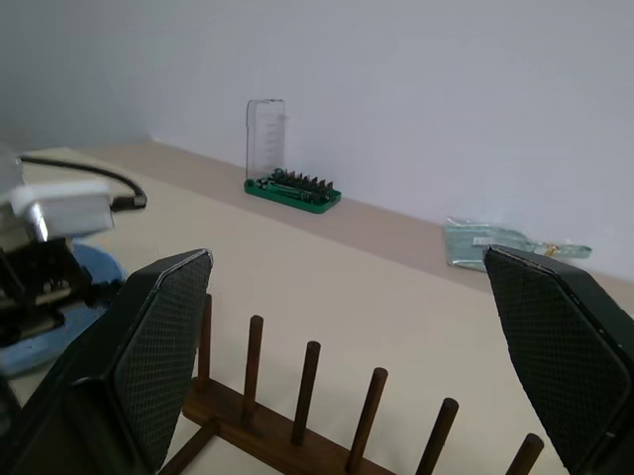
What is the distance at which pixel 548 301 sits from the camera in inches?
2.96

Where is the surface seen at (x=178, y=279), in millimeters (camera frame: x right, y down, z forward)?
(-27, 9, 81)

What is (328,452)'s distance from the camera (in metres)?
0.237

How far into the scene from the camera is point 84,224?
21.9cm

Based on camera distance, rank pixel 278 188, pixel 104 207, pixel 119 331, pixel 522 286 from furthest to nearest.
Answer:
pixel 278 188 → pixel 104 207 → pixel 522 286 → pixel 119 331

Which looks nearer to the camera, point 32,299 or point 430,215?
point 32,299

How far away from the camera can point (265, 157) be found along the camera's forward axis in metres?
0.732

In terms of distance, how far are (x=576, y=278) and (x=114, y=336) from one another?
0.083 meters

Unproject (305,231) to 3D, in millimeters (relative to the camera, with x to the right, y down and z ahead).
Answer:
(-6, -10, 581)

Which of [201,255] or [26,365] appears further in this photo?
[26,365]

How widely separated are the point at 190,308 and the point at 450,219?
64.4 centimetres

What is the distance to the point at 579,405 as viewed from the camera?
66 millimetres

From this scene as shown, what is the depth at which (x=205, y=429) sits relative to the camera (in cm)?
24.7

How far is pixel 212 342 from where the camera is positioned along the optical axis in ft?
1.081

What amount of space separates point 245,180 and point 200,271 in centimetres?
67.4

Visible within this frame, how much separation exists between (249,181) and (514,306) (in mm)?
633

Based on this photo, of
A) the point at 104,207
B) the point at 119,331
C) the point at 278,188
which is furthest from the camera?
the point at 278,188

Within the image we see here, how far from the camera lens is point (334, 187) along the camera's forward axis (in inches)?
29.46

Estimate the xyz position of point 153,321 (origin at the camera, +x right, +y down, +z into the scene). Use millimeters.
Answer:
(-28, 15, 68)

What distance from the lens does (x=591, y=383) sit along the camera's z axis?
0.209ft

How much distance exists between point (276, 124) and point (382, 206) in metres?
0.247

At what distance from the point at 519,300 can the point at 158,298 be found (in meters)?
0.075

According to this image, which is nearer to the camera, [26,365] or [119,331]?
[119,331]
